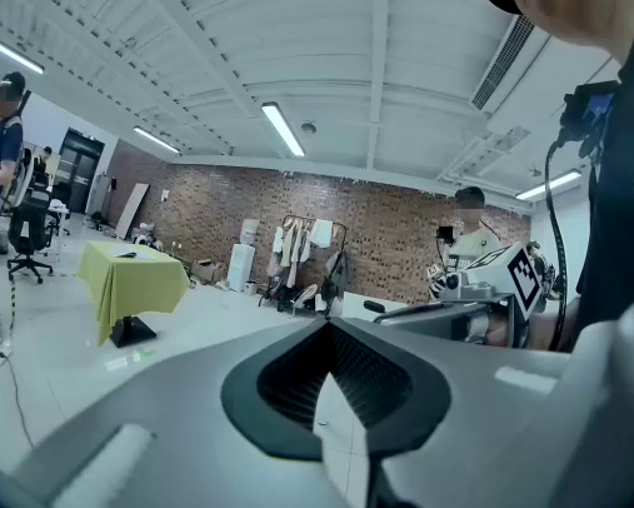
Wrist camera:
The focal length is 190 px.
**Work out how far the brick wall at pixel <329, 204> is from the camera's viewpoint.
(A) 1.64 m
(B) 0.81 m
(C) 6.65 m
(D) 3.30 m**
D

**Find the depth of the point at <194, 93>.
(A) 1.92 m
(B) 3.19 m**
A

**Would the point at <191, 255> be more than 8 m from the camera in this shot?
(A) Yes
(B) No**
B

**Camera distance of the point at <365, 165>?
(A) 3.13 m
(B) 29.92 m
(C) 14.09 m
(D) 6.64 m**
A

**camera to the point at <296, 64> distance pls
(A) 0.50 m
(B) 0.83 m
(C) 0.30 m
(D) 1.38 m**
D

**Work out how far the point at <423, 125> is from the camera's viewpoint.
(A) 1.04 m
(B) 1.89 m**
B

